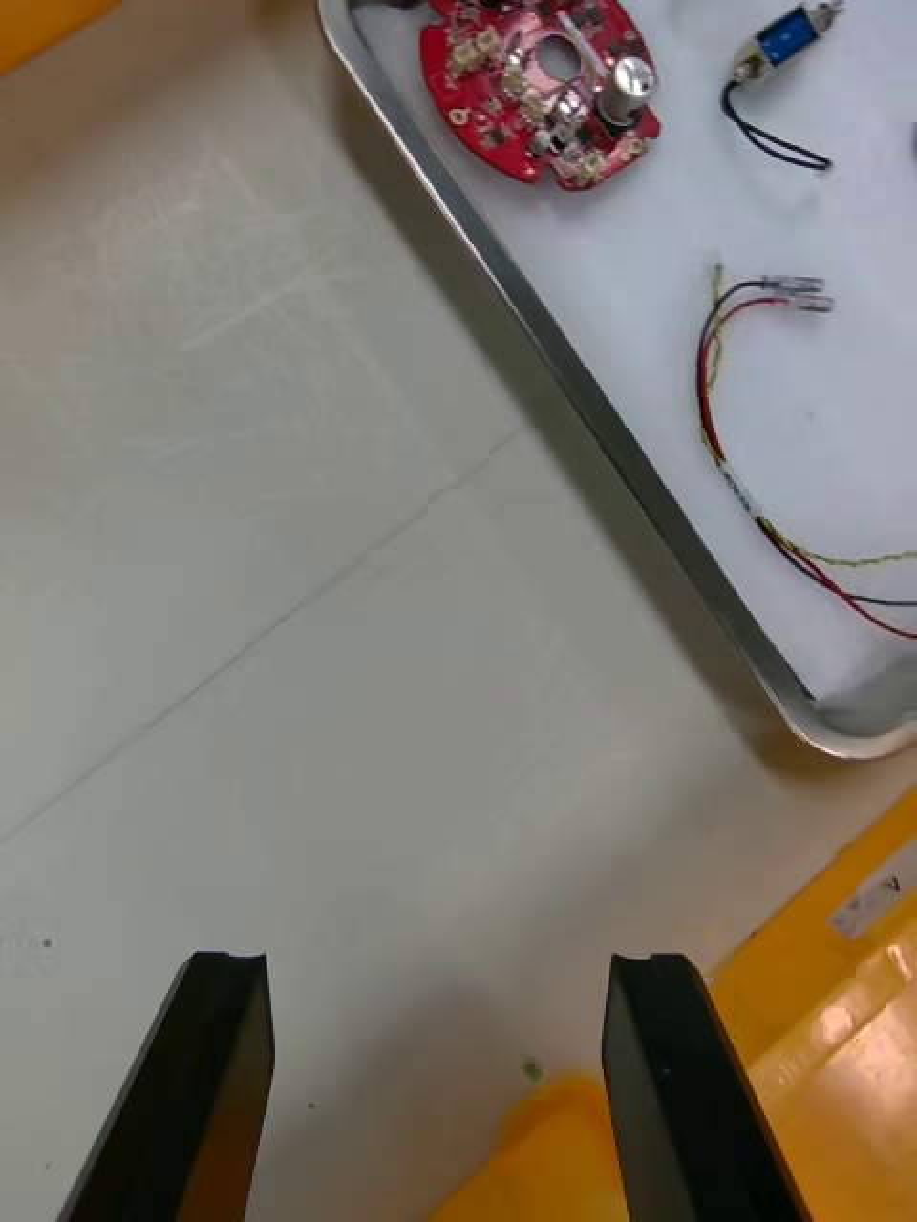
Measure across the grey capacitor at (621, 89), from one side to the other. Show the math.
Actual span: about 1.7 cm
Edge pixels: (605, 78), (644, 105)
Span in pixels = sqrt((644 - 605)^2 + (105 - 78)^2) = 47 px
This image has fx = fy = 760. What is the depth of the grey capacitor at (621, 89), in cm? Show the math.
Distance from the camera = focal length * actual span / span in pixels = 760 * 1.7 / 47 = 27.5 cm
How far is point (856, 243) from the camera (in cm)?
30.4
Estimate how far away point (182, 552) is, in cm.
26.1
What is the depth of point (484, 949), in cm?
27.6
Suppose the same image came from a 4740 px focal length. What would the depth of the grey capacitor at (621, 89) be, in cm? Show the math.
Distance from the camera = focal length * actual span / span in pixels = 4740 * 1.7 / 47 = 171.4 cm
